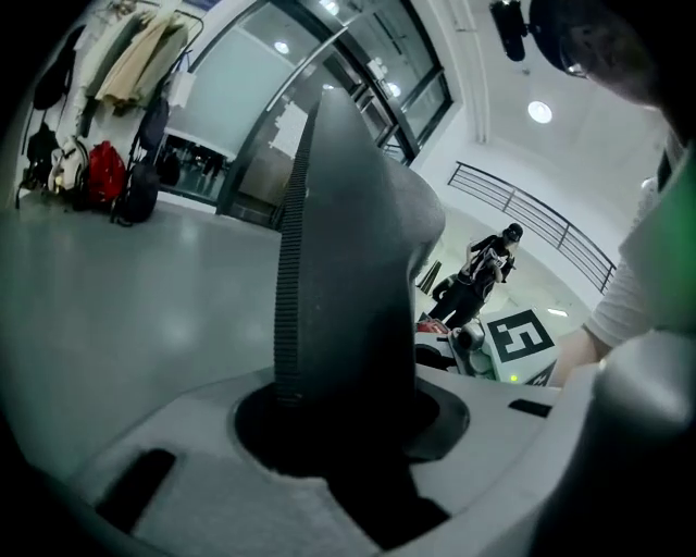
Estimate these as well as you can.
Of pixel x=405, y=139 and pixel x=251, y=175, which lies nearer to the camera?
pixel x=251, y=175
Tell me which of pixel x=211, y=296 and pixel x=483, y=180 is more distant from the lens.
pixel x=483, y=180
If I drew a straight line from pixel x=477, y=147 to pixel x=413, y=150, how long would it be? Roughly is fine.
2.5 meters
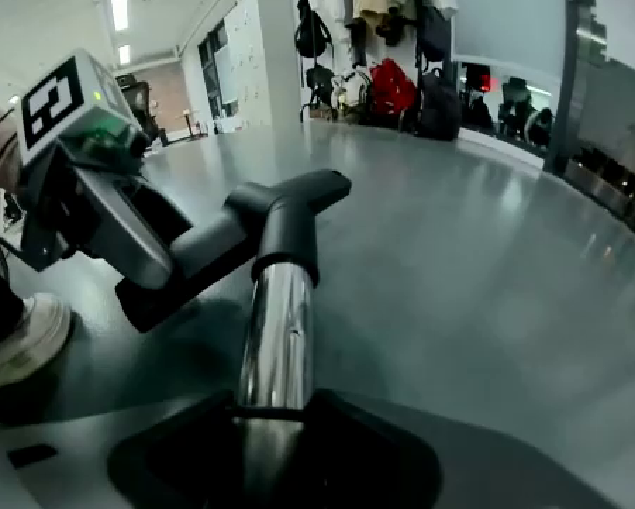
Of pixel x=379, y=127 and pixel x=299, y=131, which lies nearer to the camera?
pixel x=299, y=131
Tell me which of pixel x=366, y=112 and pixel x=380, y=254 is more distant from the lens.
pixel x=366, y=112
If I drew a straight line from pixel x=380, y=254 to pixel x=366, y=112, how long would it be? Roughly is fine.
1.7 meters
